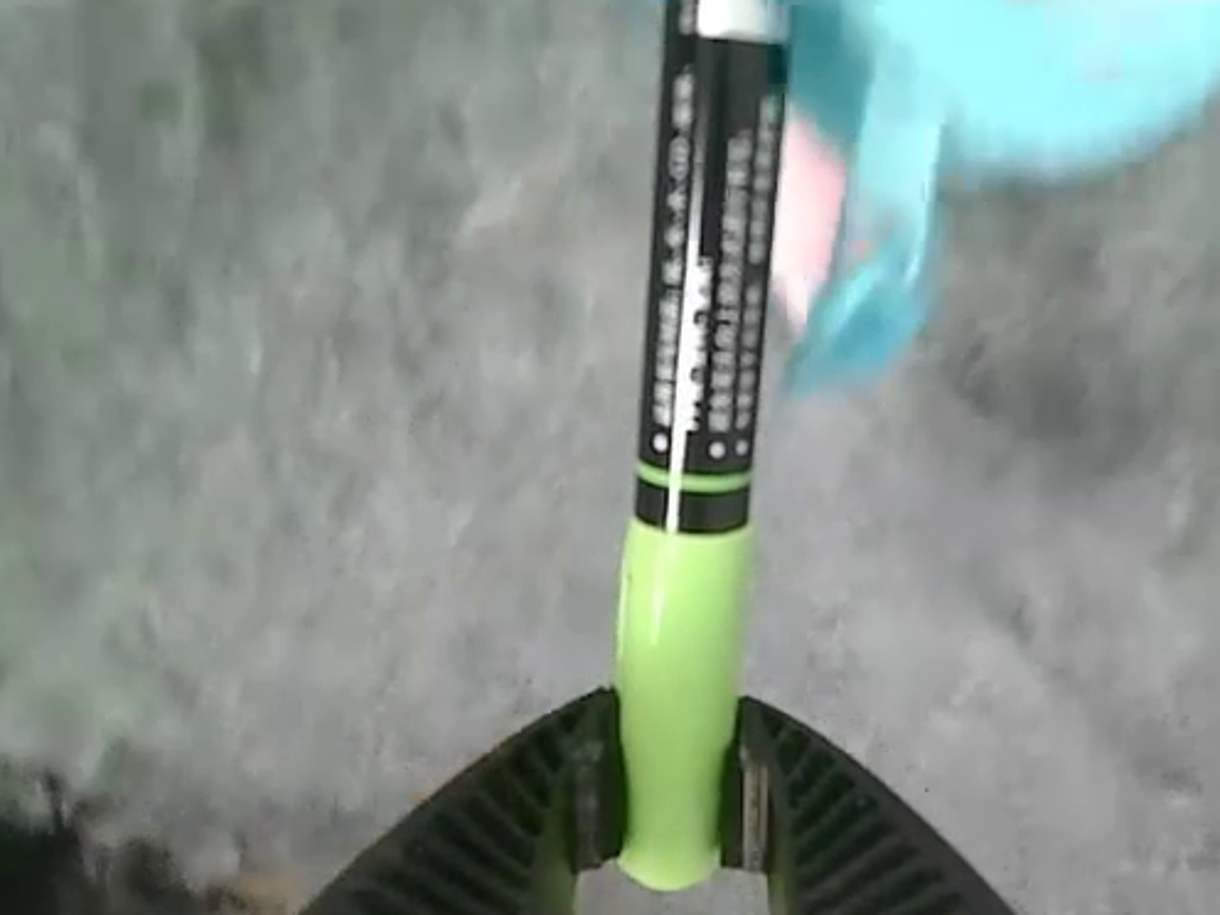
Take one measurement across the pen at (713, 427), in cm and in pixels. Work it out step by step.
Real size ≈ 1.2 cm
Edges: (641, 422), (757, 431)
Size in pixels = sqrt((757 - 641)^2 + (431 - 422)^2) = 116 px
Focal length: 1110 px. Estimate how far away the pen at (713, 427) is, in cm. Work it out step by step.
Distance from the camera = focal length * real size / size in pixels = 1110 * 1.2 / 116 = 11.5 cm
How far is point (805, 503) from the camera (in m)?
0.195
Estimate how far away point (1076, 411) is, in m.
0.185
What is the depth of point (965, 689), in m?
0.214
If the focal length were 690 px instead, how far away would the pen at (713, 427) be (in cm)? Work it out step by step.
Distance from the camera = focal length * real size / size in pixels = 690 * 1.2 / 116 = 7.1 cm
